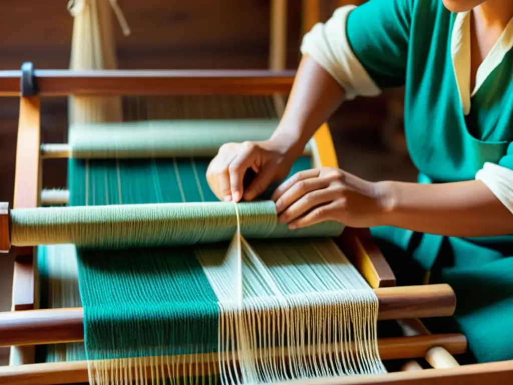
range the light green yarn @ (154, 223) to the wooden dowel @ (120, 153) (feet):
1
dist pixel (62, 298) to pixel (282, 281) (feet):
1
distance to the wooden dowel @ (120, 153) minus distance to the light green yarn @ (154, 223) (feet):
1
